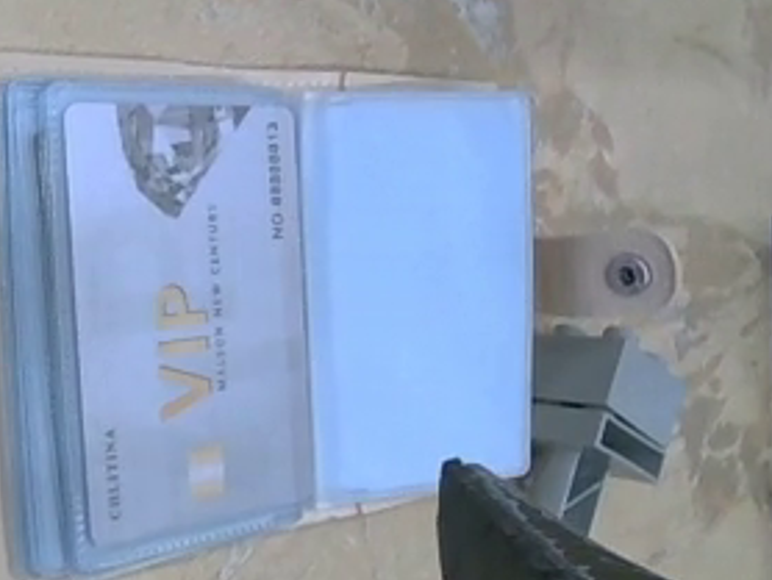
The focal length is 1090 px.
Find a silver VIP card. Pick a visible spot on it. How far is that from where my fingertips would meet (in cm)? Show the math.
Where the fingertips would meet: at (171, 485), depth ≈ 14.8 cm
Silver VIP card: at (179, 187), depth ≈ 21.7 cm
Ahead = object depth − fingertip depth = 21.7 − 14.8 = 6.9 cm
Right of the fingertips ≈ -0.2 cm
Down from the fingertips ≈ -4.8 cm
Distance = √(ahead² + right² + down²) = √(6.9² + (-0.2)² + (-4.8)²) = 8.4 cm
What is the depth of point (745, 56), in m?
0.369
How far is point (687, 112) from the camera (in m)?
0.347
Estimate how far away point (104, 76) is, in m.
0.221
